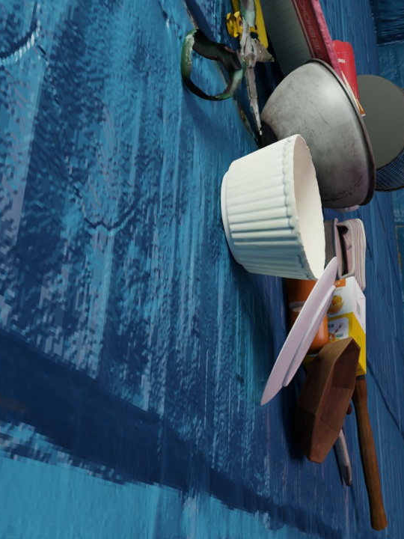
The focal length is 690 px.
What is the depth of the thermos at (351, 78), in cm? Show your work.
Edge pixels: (344, 41), (350, 211)
True span across the line of sight ≈ 24.5 cm
Span in pixels = sqrt((350 - 344)^2 + (211 - 41)^2) = 170 px
Distance = focal length * true span / span in pixels = 690 * 24.5 / 170 = 99.4 cm
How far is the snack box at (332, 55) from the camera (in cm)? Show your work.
Edge pixels: (305, 33), (362, 115)
True span across the line of sight ≈ 11.8 cm
Span in pixels = sqrt((362 - 305)^2 + (115 - 33)^2) = 100 px
Distance = focal length * true span / span in pixels = 690 * 11.8 / 100 = 81.4 cm
